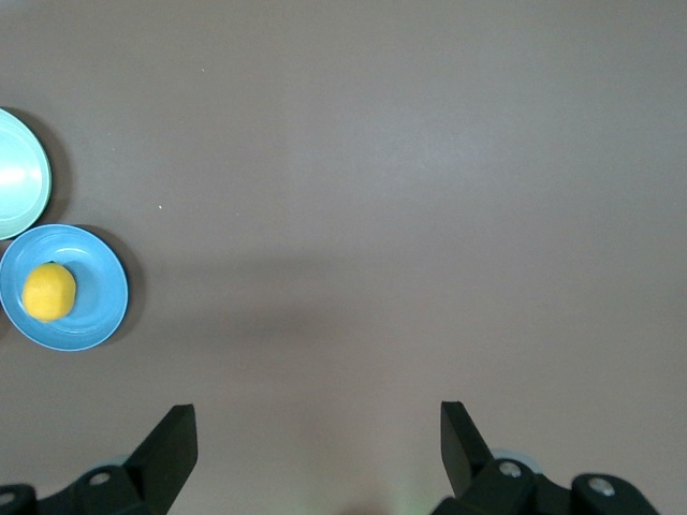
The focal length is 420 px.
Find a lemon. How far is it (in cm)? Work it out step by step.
Pixel: (48, 294)
Opposite edges: (49, 263), (49, 321)
Span in pixels = 321 - 263 = 58 px
Real span ≈ 8.5 cm
Depth = focal length * real span / span in pixels = 420 * 8.5 / 58 = 61.6 cm
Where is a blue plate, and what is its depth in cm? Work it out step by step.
Pixel: (97, 315)
Opposite edges: (63, 225), (63, 350)
Span in pixels = 350 - 225 = 125 px
Real span ≈ 19.6 cm
Depth = focal length * real span / span in pixels = 420 * 19.6 / 125 = 65.9 cm
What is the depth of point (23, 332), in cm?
63.7
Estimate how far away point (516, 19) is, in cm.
57.8
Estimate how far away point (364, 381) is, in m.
0.669
